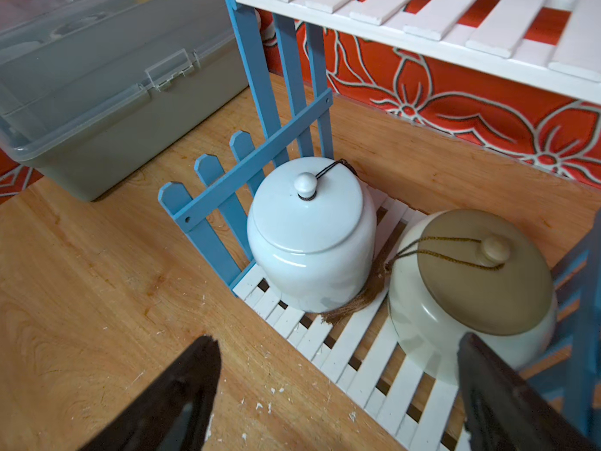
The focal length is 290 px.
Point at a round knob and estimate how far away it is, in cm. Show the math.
Position in the image: (496, 251)
Opposite edges: (478, 254), (509, 245)
Apparent span = sqrt((509 - 478)^2 + (254 - 245)^2) = 32 px
Actual span ≈ 2.2 cm
Depth = focal length * actual span / apparent span = 290 * 2.2 / 32 = 19.9 cm
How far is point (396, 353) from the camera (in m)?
0.292
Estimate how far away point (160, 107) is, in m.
0.473
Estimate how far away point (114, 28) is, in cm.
39.8
